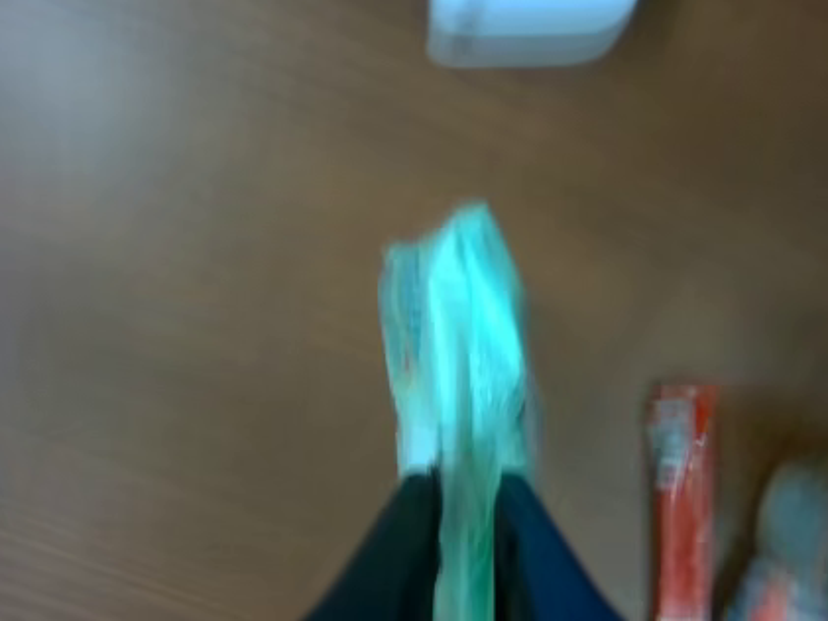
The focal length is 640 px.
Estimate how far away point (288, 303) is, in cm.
31.0
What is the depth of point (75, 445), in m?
0.304
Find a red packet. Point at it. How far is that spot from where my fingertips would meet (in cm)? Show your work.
Where the fingertips would meet: pixel (464, 499), depth ≈ 9.5 cm
Red packet: pixel (679, 411), depth ≈ 33.0 cm
Forward = object depth - fingertip depth = 33.0 - 9.5 = 23.5 cm
Right of the fingertips ≈ 11.1 cm
Down from the fingertips ≈ 4.1 cm
Total distance = √(forward² + right² + down²) = √(23.5² + 11.1² + 4.1²) = 26.3 cm
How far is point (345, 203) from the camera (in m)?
0.309
